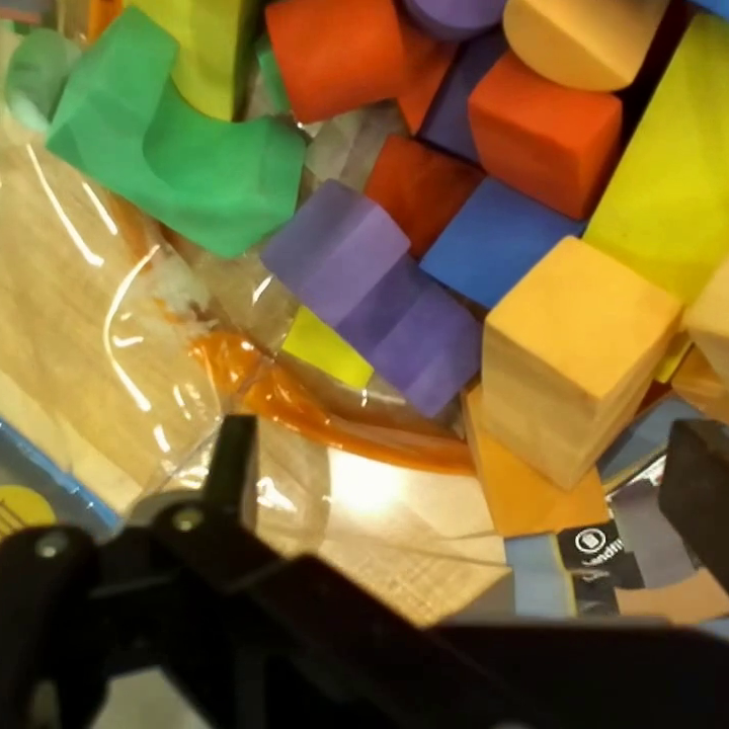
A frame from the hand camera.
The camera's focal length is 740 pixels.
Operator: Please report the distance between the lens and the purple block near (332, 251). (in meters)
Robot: 0.223 meters
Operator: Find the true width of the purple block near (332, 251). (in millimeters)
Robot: 36 millimeters
